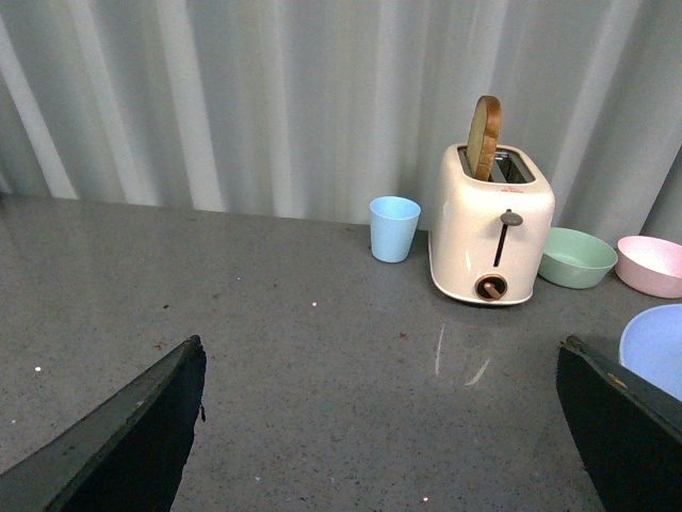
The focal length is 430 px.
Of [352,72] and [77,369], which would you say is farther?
[352,72]

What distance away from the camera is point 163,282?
59.2 cm

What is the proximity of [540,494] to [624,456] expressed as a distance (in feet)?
1.11

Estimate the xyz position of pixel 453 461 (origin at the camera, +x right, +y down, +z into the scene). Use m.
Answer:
(0.100, 0.177, 0.377)

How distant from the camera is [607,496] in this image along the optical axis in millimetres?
83

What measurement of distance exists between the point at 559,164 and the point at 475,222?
269 mm

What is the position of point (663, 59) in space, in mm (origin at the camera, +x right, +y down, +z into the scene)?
(439, -276, 574)

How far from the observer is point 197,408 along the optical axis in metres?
0.10

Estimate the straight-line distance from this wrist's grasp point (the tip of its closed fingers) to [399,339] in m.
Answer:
0.42

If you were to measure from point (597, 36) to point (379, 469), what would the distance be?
0.61m

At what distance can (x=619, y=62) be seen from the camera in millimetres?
597

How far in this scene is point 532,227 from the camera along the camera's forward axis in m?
0.49

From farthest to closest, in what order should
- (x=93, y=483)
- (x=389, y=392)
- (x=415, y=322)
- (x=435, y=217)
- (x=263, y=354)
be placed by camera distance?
(x=435, y=217) > (x=415, y=322) > (x=263, y=354) > (x=389, y=392) > (x=93, y=483)

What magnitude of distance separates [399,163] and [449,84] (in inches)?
5.59

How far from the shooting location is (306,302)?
0.57 m

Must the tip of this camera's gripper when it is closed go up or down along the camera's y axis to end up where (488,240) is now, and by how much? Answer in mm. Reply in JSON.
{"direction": "up", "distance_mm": 47}

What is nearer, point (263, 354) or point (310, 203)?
point (263, 354)

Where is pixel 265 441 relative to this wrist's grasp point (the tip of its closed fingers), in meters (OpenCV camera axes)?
(-0.077, 0.142, 0.286)

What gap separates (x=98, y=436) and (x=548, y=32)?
0.72 meters

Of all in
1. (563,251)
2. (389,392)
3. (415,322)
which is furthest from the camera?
(563,251)

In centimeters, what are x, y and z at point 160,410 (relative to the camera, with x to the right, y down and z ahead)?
(-3.3, 2.7, 7.8)

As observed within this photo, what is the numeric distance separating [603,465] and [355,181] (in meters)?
0.67

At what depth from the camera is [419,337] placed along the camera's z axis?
1.689 ft

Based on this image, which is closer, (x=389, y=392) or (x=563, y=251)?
(x=389, y=392)

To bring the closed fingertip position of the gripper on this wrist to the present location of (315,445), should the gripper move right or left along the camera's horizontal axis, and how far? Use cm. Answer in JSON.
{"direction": "left", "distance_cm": 3.1}

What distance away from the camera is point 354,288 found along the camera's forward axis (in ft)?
1.96

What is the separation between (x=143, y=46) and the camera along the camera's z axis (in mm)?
673
